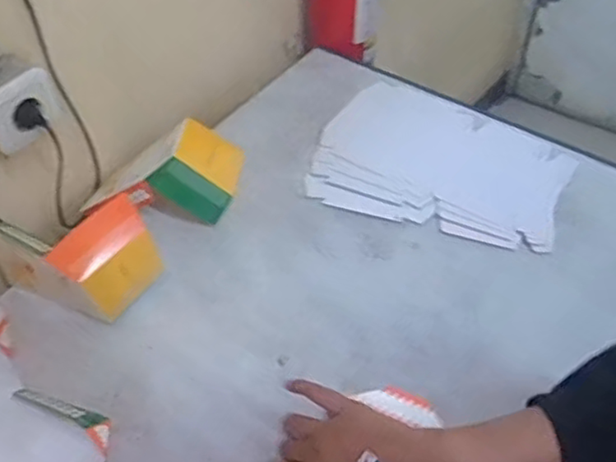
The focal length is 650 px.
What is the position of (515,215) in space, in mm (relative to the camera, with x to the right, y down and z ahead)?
(259, -19, 818)

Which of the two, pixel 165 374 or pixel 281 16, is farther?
pixel 281 16

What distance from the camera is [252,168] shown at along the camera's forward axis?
869mm

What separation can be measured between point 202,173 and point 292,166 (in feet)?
0.49

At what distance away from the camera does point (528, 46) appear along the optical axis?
2.02 meters

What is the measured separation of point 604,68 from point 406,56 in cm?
60.8

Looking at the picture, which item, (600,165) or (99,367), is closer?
(99,367)

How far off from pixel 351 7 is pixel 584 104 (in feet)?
4.15

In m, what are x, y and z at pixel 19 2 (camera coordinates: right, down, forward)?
(-0.297, -0.236, 0.663)

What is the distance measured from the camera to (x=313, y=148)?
0.91 metres

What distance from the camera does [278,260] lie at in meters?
0.78

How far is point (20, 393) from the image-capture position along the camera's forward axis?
25.47 inches

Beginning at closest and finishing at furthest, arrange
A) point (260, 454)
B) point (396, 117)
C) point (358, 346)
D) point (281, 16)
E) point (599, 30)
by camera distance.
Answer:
1. point (260, 454)
2. point (358, 346)
3. point (396, 117)
4. point (281, 16)
5. point (599, 30)

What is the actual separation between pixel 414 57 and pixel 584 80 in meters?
0.54

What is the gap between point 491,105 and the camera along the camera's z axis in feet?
7.21

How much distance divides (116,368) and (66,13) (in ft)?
1.29

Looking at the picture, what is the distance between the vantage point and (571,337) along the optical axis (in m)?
0.72

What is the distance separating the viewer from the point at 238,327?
713 mm

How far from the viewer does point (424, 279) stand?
76.1 cm

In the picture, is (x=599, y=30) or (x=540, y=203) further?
(x=599, y=30)

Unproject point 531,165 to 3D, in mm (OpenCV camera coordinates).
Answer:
(301, -88, 884)

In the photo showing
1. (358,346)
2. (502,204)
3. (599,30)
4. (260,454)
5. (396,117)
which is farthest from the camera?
(599,30)

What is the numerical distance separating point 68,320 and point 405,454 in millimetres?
436
